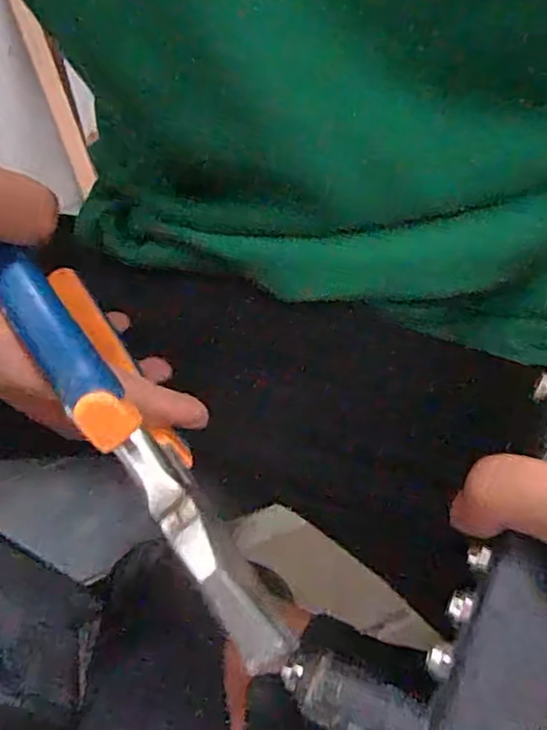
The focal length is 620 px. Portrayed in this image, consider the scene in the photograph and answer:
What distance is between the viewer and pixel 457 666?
173 millimetres

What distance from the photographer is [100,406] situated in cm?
18.9

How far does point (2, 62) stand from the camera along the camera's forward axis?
1.269 m

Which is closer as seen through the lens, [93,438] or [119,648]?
[93,438]

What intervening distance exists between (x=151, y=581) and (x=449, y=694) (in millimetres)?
207

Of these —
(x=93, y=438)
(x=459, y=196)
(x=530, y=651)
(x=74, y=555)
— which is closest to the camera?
(x=530, y=651)

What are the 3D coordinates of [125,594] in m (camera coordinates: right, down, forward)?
(-0.080, 0.124, 0.337)

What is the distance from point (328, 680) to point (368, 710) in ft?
0.042

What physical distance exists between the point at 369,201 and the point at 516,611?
0.174m

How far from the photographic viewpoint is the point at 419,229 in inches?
10.57

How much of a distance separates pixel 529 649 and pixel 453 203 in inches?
6.78

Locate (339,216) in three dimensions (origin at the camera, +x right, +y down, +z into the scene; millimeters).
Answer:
(29, -66, 276)

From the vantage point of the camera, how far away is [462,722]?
16.5 cm

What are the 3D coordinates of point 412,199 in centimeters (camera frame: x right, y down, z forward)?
(6.0, -7.2, 26.7)

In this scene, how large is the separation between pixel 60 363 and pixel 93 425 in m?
0.024

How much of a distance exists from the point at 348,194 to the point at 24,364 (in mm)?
154

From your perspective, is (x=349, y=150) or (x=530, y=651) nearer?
(x=530, y=651)

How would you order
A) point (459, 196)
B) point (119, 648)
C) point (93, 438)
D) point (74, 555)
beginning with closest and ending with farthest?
point (93, 438) → point (459, 196) → point (119, 648) → point (74, 555)

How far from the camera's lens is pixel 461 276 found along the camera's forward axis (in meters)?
0.266

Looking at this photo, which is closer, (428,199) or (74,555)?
(428,199)

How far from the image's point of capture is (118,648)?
1.061 feet

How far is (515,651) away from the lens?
0.170 metres

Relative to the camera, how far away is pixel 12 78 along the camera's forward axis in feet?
4.255
